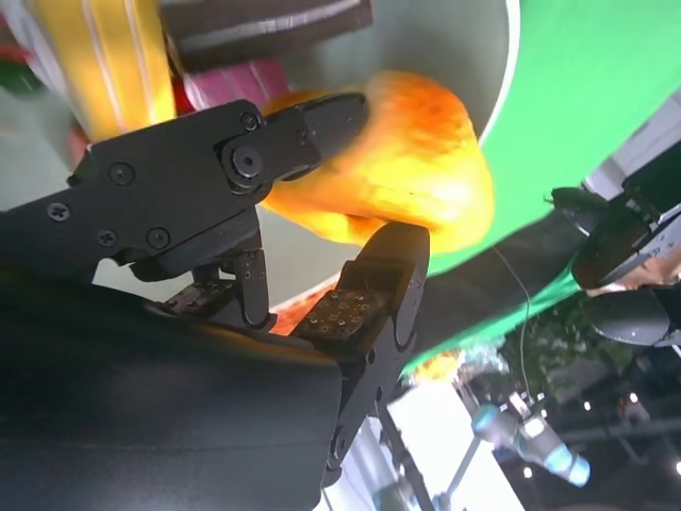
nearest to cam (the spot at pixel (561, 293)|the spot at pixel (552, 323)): The spot at pixel (561, 293).
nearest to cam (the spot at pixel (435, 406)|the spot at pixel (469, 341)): The spot at pixel (469, 341).
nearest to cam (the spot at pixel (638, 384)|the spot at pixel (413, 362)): The spot at pixel (413, 362).
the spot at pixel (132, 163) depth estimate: 6.7cm.
